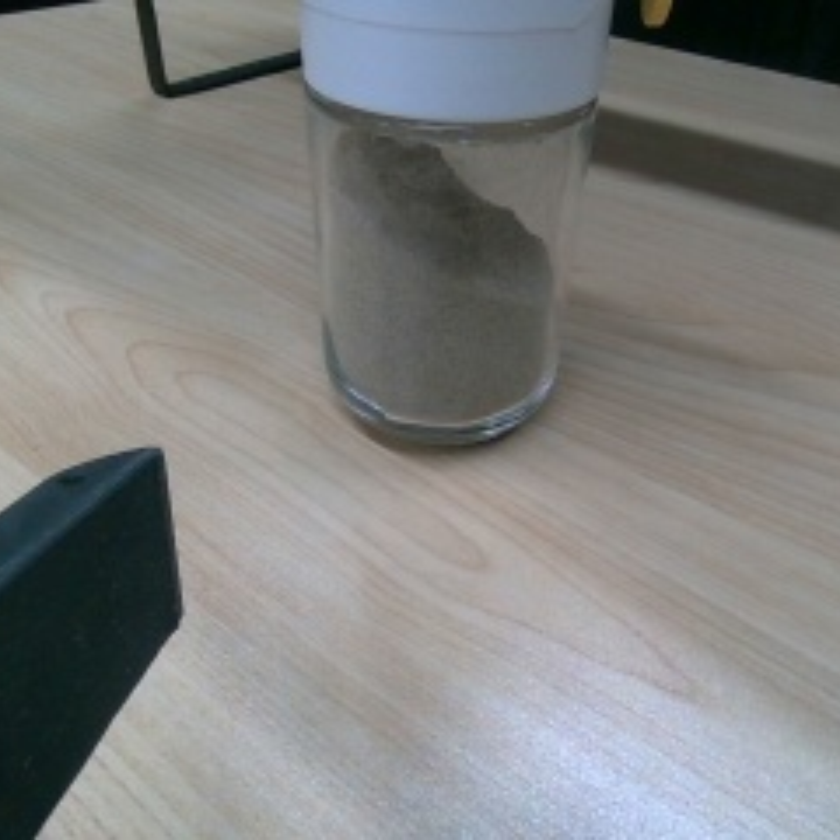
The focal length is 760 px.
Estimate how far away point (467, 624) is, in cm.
14.1
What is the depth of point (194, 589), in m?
0.142
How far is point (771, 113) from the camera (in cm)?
39.3
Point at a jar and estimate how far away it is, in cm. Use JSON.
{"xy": [449, 82], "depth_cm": 12.3}
